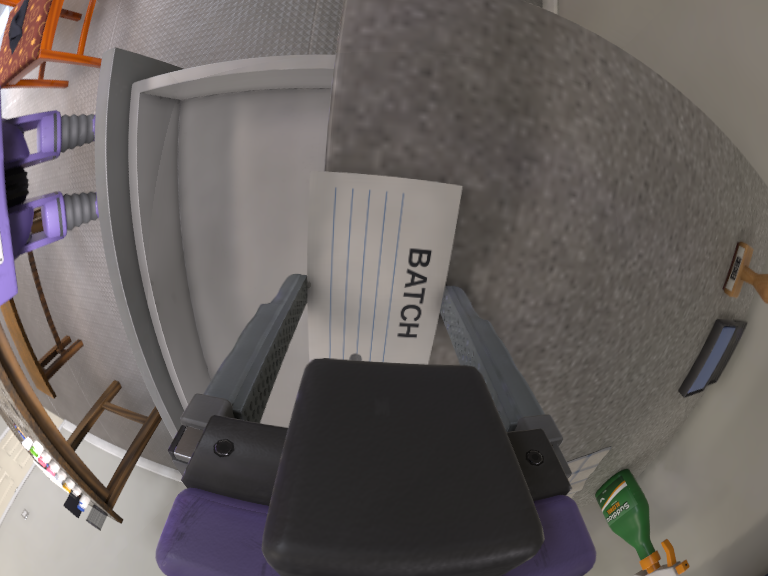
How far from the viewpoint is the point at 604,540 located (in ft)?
1.231

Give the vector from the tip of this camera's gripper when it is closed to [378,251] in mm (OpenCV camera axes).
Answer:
(2, -22, -13)

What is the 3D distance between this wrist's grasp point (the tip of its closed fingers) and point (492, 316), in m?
0.074

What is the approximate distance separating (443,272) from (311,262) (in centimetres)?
7.1

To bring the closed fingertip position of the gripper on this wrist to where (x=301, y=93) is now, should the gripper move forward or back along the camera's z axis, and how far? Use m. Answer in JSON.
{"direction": "forward", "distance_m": 0.067}

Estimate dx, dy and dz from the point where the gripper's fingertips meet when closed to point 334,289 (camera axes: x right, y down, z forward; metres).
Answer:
(-0.022, -0.002, -0.005)

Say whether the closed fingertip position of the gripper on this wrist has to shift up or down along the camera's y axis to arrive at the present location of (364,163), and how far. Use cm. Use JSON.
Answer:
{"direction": "up", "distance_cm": 6.4}

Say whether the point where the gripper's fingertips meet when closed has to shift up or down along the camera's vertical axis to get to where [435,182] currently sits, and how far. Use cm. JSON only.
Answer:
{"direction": "up", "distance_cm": 5.5}

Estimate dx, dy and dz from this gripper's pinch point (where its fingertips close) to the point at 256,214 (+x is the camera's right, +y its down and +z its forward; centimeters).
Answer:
(-12.6, -7.9, 11.5)

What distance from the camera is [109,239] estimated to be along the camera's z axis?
186 mm

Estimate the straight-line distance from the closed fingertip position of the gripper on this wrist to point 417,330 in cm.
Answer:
3.4

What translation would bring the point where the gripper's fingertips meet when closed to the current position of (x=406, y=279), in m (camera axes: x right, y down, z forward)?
(0.017, -0.008, -0.006)

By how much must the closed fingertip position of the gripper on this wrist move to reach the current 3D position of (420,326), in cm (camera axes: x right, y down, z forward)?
(2.6, 2.0, 0.7)

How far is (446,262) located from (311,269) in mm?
73

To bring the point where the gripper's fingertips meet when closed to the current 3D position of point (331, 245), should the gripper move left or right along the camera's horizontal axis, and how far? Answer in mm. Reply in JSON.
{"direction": "left", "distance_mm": 22}

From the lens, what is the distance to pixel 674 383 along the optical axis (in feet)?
0.770

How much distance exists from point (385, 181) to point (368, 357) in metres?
0.105

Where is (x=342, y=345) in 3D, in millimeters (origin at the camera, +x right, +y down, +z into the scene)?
(-25, 35, 180)

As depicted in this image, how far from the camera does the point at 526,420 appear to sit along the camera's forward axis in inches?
2.98

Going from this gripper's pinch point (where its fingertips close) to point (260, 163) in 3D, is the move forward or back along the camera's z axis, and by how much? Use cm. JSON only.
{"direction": "forward", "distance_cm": 9.4}
